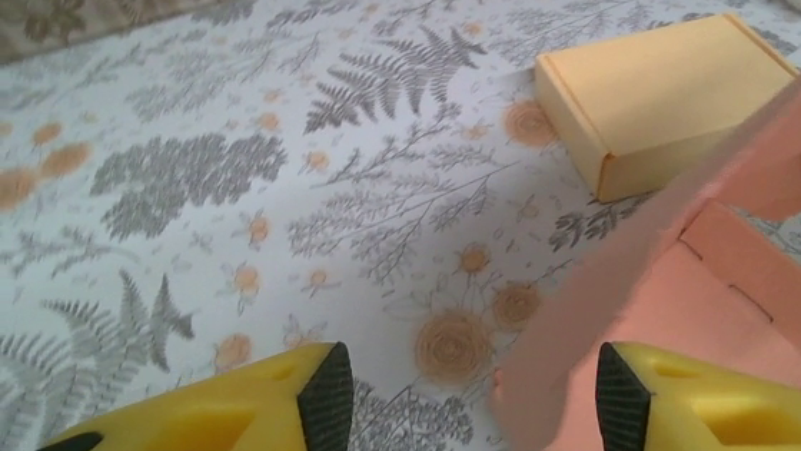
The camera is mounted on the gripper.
Operator: I need to know whether the yellow box at x=637, y=105 is less than 12 centimeters from the hand's fingertips. True or false?
Robot: false
Operator: The gripper must shift which way to line up with the orange paper box at x=684, y=278, left or right?
Robot: right
Operator: How much approach distance remains between the fingertips and the orange paper box at x=684, y=278?
Robot: 17.0 centimeters
